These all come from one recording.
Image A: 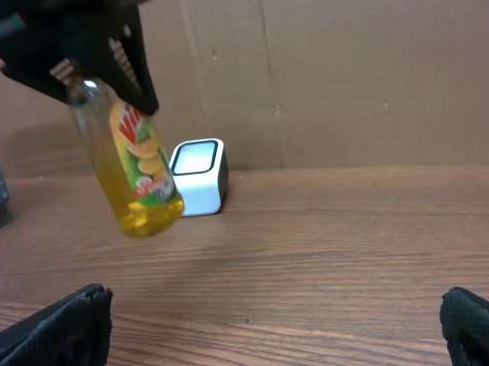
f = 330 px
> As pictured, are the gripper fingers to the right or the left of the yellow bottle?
Right
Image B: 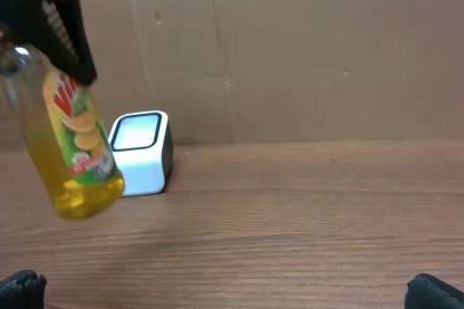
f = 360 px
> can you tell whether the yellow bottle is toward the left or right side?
Left
